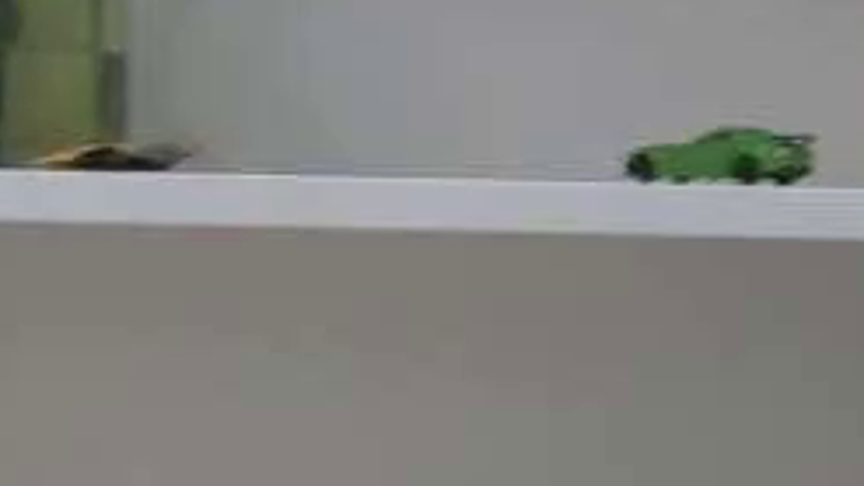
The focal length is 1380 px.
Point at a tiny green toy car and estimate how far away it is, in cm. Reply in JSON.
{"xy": [739, 152], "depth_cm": 58.1}
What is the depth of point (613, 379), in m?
0.738
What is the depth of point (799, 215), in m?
0.489
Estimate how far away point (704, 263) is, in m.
0.734
